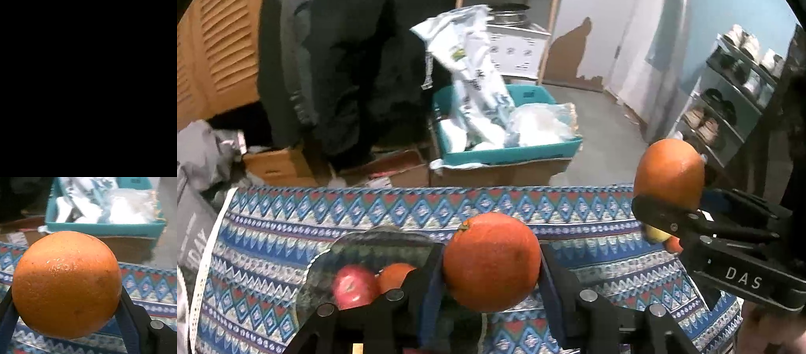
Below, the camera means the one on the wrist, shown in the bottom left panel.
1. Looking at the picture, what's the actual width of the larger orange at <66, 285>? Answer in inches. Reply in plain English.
The physical width of the larger orange at <66, 285> comes out to 2.2 in.
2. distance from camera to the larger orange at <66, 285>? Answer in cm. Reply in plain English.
The larger orange at <66, 285> is at a depth of 8.1 cm.
